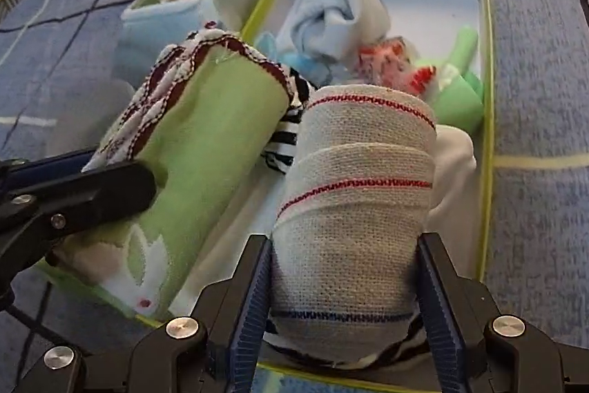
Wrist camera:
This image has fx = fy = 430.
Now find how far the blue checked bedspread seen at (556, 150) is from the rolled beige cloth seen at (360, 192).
Close to 0.147 m.
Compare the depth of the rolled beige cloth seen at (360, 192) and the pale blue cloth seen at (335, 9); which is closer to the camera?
The rolled beige cloth, I think.
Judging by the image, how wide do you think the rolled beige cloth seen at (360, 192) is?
It measures about 0.040 m.
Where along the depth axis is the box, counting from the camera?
The camera is 0.220 m from the box.
